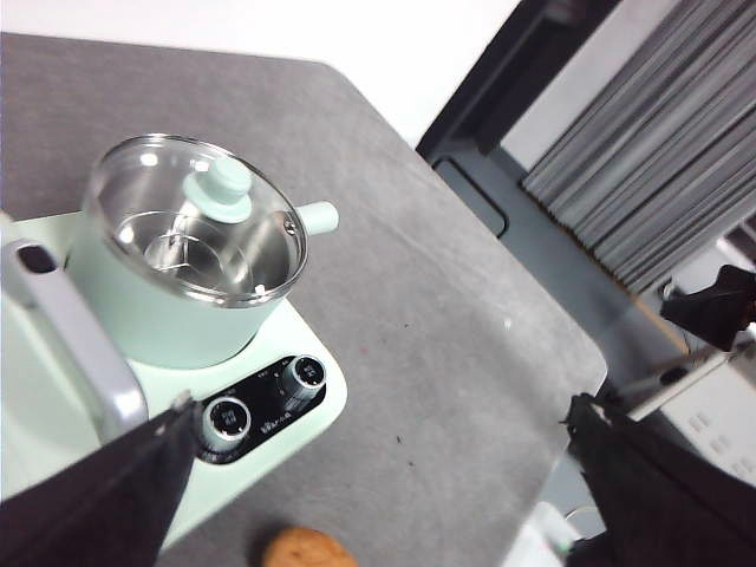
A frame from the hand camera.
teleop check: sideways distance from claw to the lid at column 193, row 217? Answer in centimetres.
13.6 centimetres left
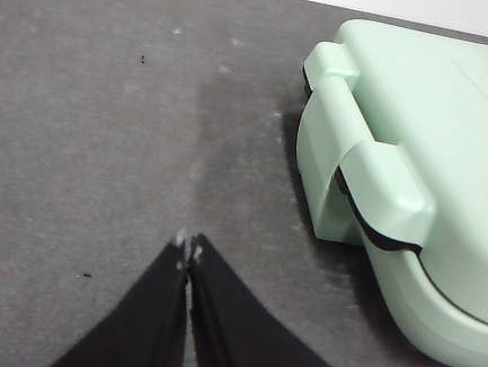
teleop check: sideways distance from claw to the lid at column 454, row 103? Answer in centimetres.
15.2 centimetres right
